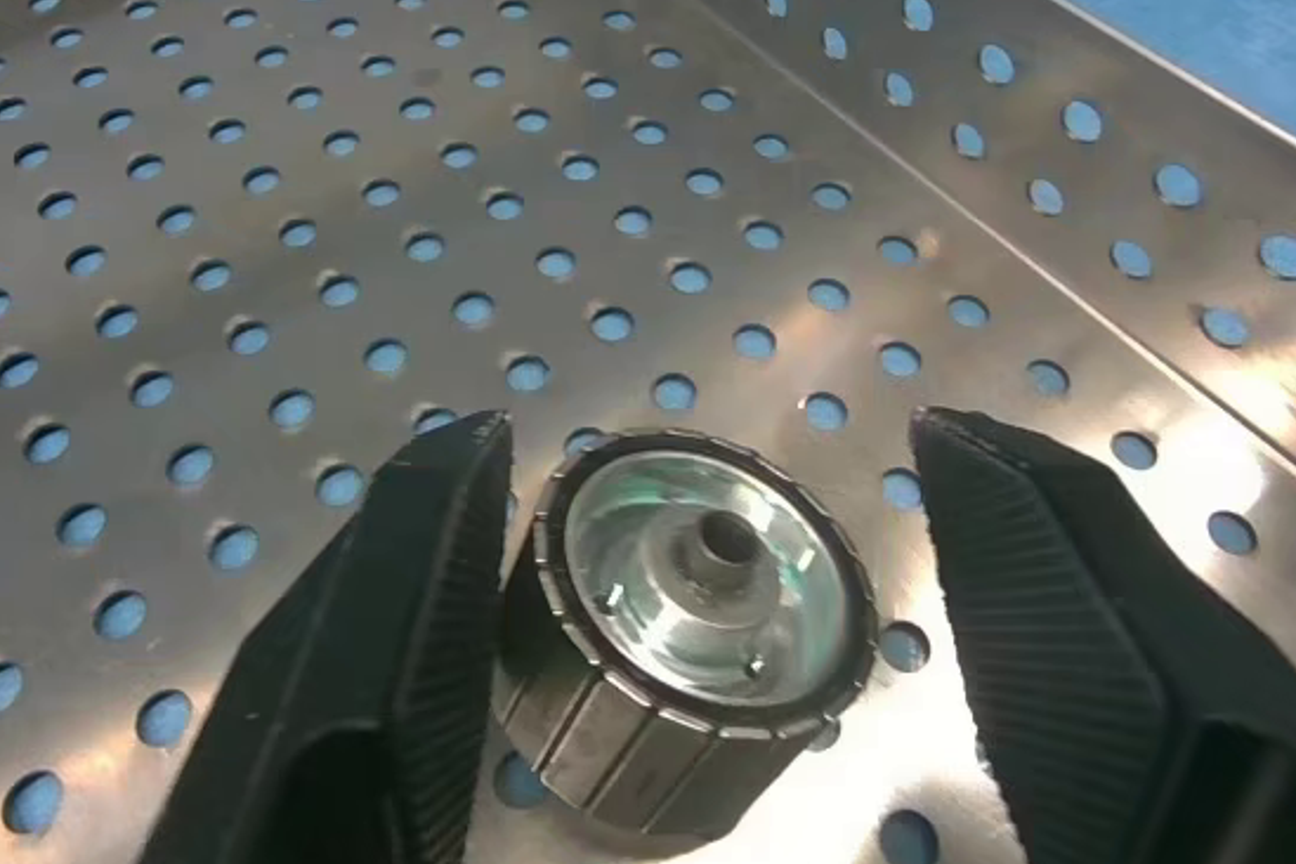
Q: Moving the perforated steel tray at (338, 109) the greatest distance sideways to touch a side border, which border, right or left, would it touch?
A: Right
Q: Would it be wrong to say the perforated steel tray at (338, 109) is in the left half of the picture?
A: No
